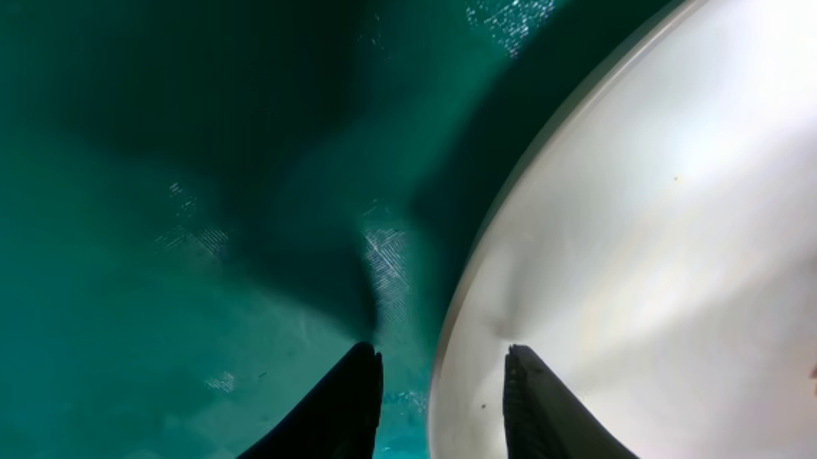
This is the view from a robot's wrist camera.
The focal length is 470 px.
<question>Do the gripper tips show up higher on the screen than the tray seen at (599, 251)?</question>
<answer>no</answer>
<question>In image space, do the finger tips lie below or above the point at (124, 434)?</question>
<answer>above</answer>
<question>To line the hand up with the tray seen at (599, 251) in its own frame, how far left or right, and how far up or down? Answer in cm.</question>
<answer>right 3.2, up 2.3</answer>
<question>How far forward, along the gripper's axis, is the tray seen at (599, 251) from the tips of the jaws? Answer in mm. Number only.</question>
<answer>7</answer>
